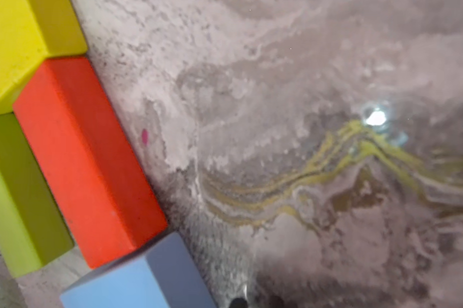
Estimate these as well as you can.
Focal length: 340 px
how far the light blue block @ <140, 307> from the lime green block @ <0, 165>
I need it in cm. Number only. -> 8.1
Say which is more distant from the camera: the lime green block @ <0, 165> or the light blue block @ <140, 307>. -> lime green block
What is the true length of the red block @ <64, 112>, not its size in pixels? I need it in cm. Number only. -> 5.9
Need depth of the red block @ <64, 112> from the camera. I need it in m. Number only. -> 0.100
